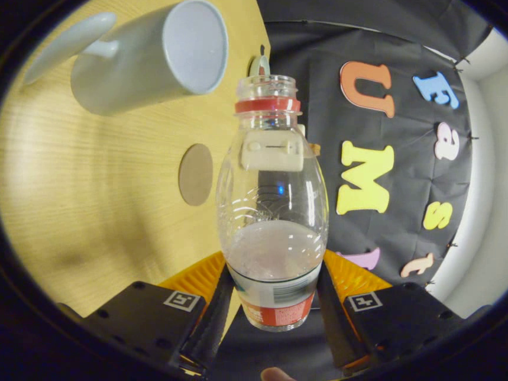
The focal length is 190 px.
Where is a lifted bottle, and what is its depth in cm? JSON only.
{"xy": [272, 203], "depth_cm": 8.8}
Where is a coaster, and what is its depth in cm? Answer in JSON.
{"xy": [196, 174], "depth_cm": 27.8}
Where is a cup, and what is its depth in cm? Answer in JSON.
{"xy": [151, 58], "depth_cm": 5.4}
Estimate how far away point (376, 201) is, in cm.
83.0
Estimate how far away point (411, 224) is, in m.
0.86
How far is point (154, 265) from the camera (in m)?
0.18
